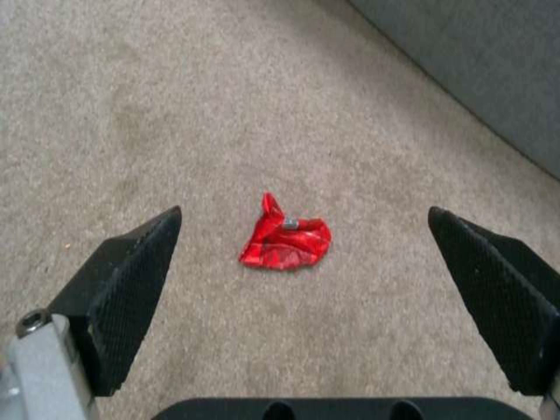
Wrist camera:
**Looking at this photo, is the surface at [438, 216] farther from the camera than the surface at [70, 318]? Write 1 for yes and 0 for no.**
1

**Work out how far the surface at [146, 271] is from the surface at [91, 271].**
1.5 centimetres

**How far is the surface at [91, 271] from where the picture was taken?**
7.6 centimetres

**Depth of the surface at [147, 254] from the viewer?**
9.0 centimetres

